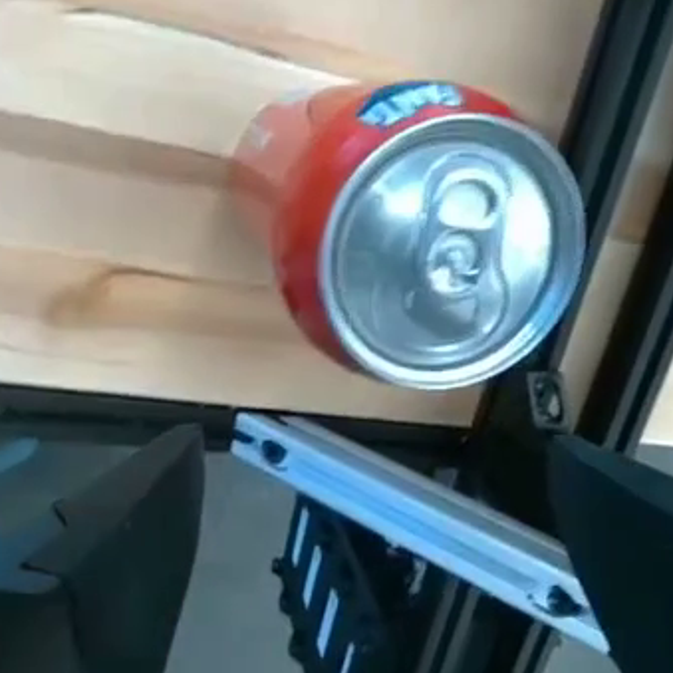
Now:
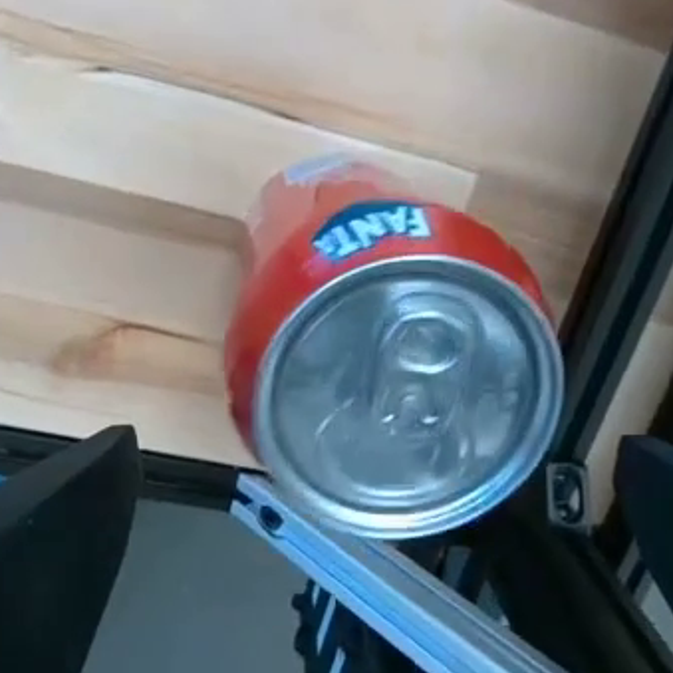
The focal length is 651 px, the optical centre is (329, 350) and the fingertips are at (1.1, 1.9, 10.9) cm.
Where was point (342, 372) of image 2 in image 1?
[393, 236]
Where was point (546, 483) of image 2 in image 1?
[529, 391]
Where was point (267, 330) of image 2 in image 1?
[326, 199]
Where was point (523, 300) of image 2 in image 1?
[547, 155]
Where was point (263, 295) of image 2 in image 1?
[308, 173]
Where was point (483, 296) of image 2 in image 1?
[511, 157]
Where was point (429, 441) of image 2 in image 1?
[470, 297]
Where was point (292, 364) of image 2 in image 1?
[344, 231]
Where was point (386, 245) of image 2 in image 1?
[426, 112]
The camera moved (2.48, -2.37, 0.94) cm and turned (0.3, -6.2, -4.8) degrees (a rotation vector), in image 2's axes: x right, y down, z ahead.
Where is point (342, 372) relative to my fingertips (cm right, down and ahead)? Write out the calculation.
Same point in image 1: (393, 236)
Lens distortion: small
Corrected for the turn = (393, 236) rotated by (-0.3, 6.2, 4.8) degrees = (474, 246)
Parallax in x = 474 − 342 = 132 px
Pixels from centre = 474 − 329 = 145 px
Depth = (focal length × move right − pixels from centre × move ahead) / parallax = (651 × 2.48 − 145 × 0.94) / 132 = (1614.48 − 136.3) / 132 = 1478.18 / 132 = 11.2 cm
Right of the camera = (x − centre x) × depth / focal length = (342 − 329) × 11.2 / 651 = 0.2 cm
Down from the camera = (y − centre y) × depth / focal length = (372 − 350) × 11.2 / 651 = 0.4 cm
From the fingertips = (right, down, depth) − fingertips = (0.2, 0.4, 11.2) − (1.1, 1.9, 10.9) = (-0.9, -1.5, 0.3) cm
Would closing now pinch that exact spot? maybe
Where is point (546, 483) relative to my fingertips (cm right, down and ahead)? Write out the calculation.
Same point in image 1: (529, 391)
Lens distortion: small
Corrected for the turn = (529, 391) rotated by (-0.3, 6.2, 4.8) degrees = (605, 416)
Parallax in y = 416 − 483 = -67 px
Pixels from centre = 416 − 350 = 66 px
Depth = (focal length × move down − pixels from centre × move ahead) / parallax = (651 × (-2.37) − 66 × 0.94) / (-67) = (-1542.87 − 62.04) / (-67) = -1604.91 / (-67) = 24.0 cm
Right of the camera = (x − centre x) × depth / focal length = (546 − 329) × 24.0 / 651 = 8.0 cm
Down from the camera = (y − centre y) × depth / focal length = (483 − 350) × 24.0 / 651 = 4.9 cm
From the fingertips = (right, down, depth) − fingertips = (8.0, 4.9, 24.0) − (1.1, 1.9, 10.9) = (6.9, 3.0, 13.1) cm
Would closing now pinch that exact spot? no
